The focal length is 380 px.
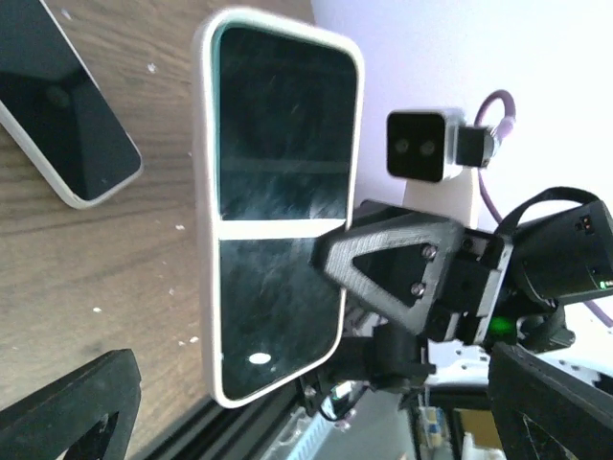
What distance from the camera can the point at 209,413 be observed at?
0.350m

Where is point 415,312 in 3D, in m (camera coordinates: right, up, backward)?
(0.056, -0.042, -0.199)

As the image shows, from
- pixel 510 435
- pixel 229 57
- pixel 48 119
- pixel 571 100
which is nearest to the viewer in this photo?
pixel 510 435

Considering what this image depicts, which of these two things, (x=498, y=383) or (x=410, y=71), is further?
(x=410, y=71)

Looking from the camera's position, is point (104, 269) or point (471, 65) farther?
point (471, 65)

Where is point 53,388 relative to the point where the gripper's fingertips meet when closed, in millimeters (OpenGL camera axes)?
(-49, 5, 25)

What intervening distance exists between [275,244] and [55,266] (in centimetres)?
18.7

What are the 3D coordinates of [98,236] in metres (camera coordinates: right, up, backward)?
(-0.159, -0.002, -0.280)

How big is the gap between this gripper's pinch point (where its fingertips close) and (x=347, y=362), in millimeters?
451

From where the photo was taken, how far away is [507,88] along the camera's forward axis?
667 millimetres

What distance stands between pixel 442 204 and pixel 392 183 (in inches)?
22.24

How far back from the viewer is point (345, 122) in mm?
160

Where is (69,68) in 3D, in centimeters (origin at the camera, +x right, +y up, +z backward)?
(-17.3, 11.8, -26.7)

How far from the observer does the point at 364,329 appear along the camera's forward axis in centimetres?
68.4

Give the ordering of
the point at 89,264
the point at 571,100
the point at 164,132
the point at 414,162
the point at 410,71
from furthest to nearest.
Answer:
1. the point at 410,71
2. the point at 571,100
3. the point at 164,132
4. the point at 89,264
5. the point at 414,162

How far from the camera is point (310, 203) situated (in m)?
0.158

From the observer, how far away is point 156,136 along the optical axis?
1.127 feet

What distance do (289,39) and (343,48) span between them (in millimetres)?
28

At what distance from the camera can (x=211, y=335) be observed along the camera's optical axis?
13.8 cm

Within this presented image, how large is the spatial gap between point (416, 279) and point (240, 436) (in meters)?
0.285

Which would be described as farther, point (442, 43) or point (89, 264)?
point (442, 43)

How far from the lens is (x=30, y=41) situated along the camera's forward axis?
0.246 m

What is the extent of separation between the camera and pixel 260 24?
121 millimetres

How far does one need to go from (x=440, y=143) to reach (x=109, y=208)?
0.805 feet

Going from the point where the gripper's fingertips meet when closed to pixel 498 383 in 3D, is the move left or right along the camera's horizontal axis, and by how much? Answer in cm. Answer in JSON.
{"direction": "right", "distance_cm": 4.4}

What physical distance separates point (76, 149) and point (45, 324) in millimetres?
120

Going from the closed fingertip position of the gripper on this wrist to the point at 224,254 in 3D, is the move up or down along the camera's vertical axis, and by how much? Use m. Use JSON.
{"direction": "up", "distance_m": 0.027}
